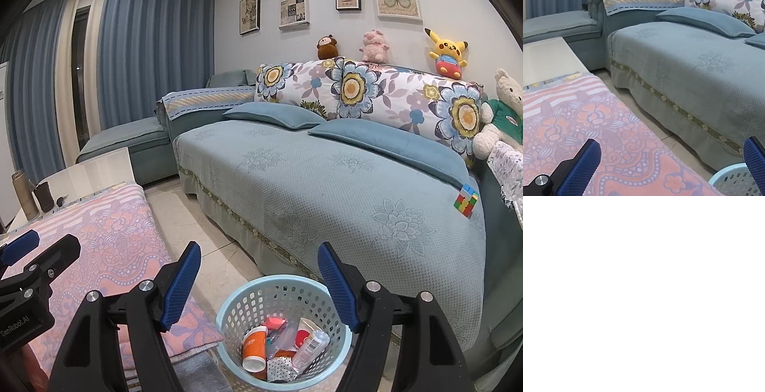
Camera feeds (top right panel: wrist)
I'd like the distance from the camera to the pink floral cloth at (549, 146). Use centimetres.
32.1cm.
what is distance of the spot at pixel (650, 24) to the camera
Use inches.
44.3in.
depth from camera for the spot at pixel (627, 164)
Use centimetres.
29.3cm.
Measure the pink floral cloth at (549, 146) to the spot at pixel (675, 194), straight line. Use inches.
9.5in.
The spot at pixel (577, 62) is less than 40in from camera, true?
Yes.
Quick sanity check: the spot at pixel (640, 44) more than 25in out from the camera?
Yes.
